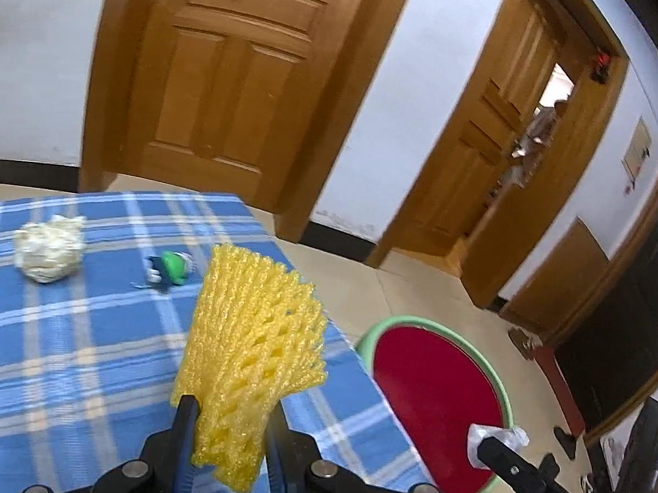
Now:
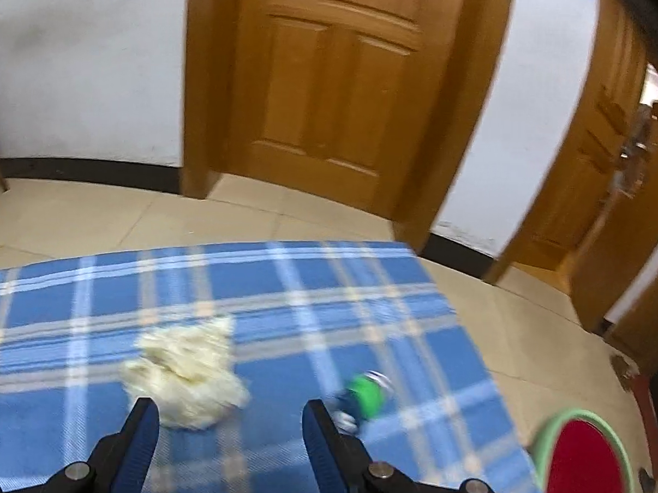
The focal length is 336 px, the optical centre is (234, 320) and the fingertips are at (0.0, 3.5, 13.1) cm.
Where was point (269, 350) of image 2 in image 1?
[111, 246]
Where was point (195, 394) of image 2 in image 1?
[53, 245]
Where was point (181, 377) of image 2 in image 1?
[47, 237]
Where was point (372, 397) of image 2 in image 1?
[176, 265]
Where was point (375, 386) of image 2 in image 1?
[180, 259]
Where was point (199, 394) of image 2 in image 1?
[56, 245]
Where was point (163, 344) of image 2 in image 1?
[39, 226]
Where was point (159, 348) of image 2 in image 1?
[34, 226]
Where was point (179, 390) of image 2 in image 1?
[44, 246]
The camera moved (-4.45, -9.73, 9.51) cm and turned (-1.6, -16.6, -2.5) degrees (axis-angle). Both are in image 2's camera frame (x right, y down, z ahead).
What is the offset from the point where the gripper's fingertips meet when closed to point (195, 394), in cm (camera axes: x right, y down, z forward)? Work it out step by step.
In image 1: (53, 245)
Lens distortion: too large to triangulate
Depth ≈ 14.6 cm
Right of the camera = (x - centre x) * depth / focal length = (195 - 234) * 14.6 / 336 = -1.7 cm
Down from the camera = (y - centre y) * depth / focal length = (394 - 320) * 14.6 / 336 = 3.2 cm
From the fingertips = (right, down, depth) - fingertips = (-1.7, 3.2, 14.6) - (0.0, 3.5, 13.1) = (-1.7, -0.3, 1.5) cm
Between the fingers? no
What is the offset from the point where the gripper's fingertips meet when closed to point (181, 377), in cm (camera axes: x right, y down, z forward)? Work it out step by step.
In image 1: (47, 237)
Lens distortion: too large to triangulate
Depth ≈ 15.0 cm
Right of the camera = (x - centre x) * depth / focal length = (181 - 234) * 15.0 / 336 = -2.4 cm
Down from the camera = (y - centre y) * depth / focal length = (377 - 320) * 15.0 / 336 = 2.5 cm
From the fingertips = (right, down, depth) - fingertips = (-2.4, 2.5, 15.0) - (0.0, 3.5, 13.1) = (-2.4, -1.0, 1.9) cm
Between the fingers? no
